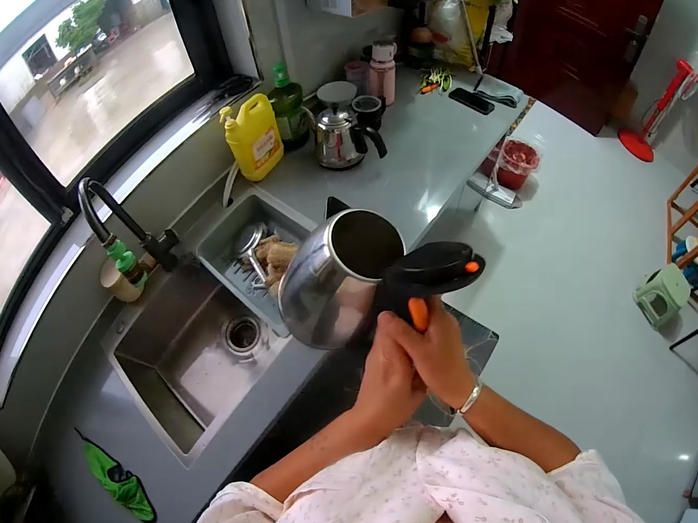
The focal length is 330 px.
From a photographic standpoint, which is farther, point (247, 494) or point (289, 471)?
point (289, 471)

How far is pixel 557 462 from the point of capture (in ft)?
0.870

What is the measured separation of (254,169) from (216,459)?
0.730 m

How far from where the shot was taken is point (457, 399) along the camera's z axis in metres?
0.309

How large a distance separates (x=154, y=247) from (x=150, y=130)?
362mm

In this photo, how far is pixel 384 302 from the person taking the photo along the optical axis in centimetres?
33.6

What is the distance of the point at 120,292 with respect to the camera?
0.754m

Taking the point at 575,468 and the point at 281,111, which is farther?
the point at 281,111

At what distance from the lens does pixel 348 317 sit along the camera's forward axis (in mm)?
429

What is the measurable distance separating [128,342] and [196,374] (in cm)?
22.2

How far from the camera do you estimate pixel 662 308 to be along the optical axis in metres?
1.220

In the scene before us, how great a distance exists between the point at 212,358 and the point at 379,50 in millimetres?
1058

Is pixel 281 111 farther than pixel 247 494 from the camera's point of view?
Yes

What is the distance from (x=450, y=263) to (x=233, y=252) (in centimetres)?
75.1

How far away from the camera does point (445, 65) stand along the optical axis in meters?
1.081

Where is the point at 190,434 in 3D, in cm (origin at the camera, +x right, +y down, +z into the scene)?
(-44.0, 45.0, 70.1)

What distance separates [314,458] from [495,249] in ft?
5.241

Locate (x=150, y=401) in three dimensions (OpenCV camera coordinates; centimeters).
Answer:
(-58.2, 38.3, 73.6)

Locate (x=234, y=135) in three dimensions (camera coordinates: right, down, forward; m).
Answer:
(-0.295, -0.316, 0.739)

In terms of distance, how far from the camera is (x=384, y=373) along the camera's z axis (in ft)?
1.099

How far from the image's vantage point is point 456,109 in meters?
1.264
